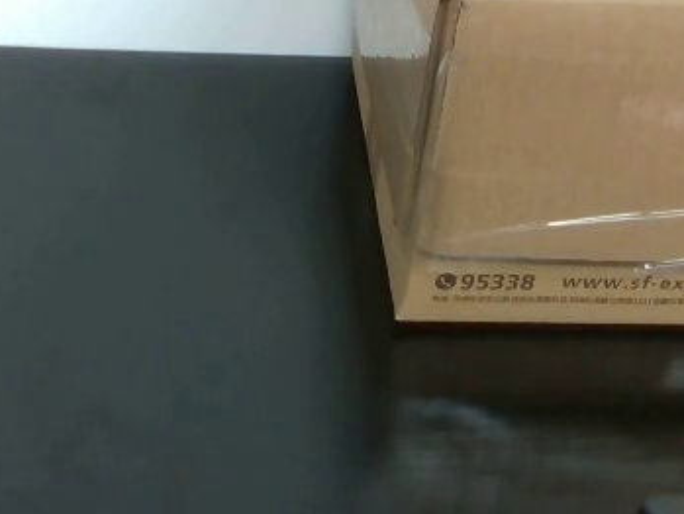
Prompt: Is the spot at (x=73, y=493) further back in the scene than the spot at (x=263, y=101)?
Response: no

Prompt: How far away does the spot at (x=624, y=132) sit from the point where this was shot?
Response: 42.7 cm.

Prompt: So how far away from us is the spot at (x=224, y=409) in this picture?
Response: The spot at (x=224, y=409) sits about 44.3 cm away.

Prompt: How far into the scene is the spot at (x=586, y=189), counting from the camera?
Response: About 44.4 cm from the camera.

